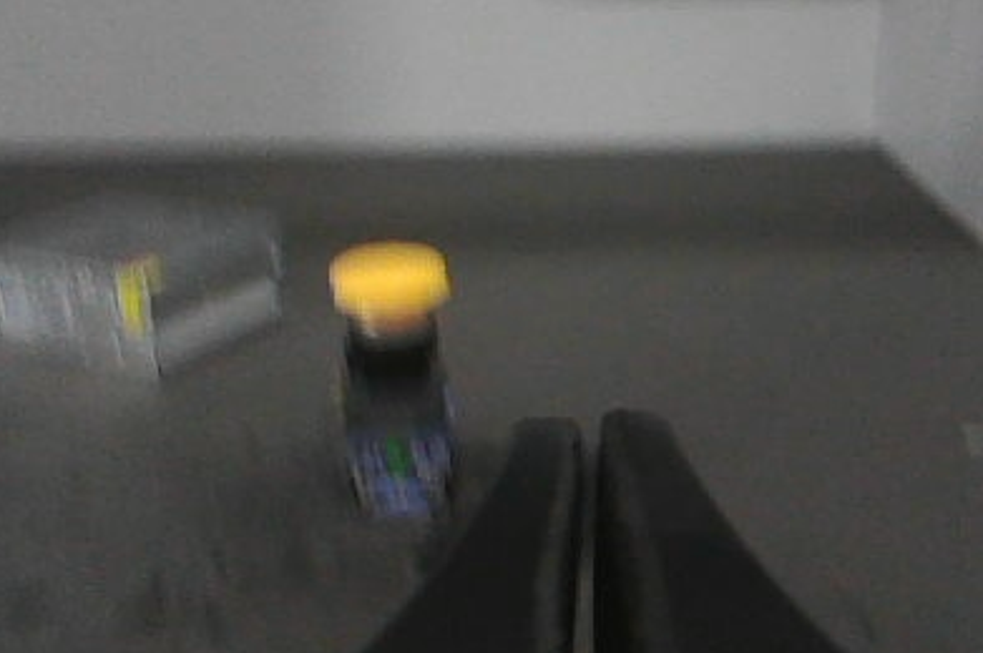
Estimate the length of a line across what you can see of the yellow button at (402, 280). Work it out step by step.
Physical size ≈ 3.7 cm
Endpoints: (334, 289), (446, 275)
Apparent size = sqrt((446 - 334)^2 + (289 - 275)^2) = 113 px
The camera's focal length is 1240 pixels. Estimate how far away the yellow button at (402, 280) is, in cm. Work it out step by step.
Depth = focal length * physical size / apparent size = 1240 * 3.7 / 113 = 40.6 cm
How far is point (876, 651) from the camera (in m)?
0.333
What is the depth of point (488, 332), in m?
0.579
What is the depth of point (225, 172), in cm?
93.1
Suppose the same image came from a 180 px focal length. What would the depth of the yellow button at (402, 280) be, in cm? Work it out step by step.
Depth = focal length * physical size / apparent size = 180 * 3.7 / 113 = 5.9 cm
